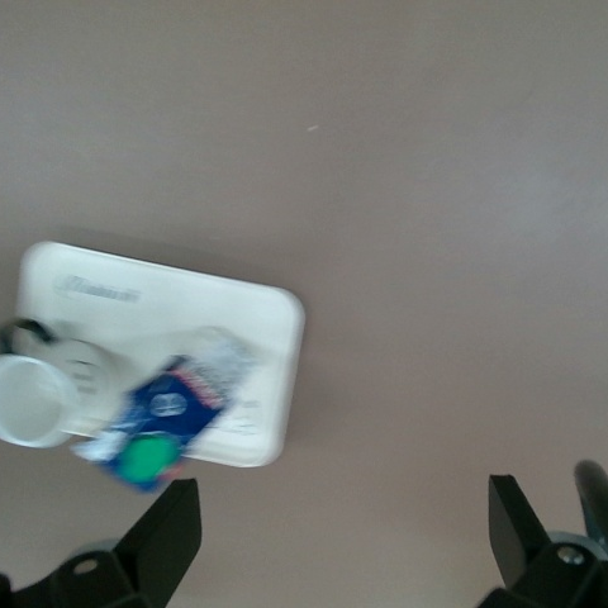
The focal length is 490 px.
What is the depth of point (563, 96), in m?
0.522
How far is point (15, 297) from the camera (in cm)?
56.1
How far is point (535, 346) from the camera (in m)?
0.573
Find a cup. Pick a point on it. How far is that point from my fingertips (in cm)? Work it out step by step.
Where the fingertips would meet: at (344, 484), depth ~ 16.4 cm
Cup: at (28, 398), depth ~ 51.5 cm
Ahead = object depth - fingertip depth = 51.5 - 16.4 = 35.1 cm
Right of the fingertips ~ -35.8 cm
Down from the fingertips ~ 3.8 cm
Total distance = sqrt(ahead**2 + right**2 + down**2) = sqrt(35.1**2 + (-35.8)**2 + 3.8**2) = 50.3 cm
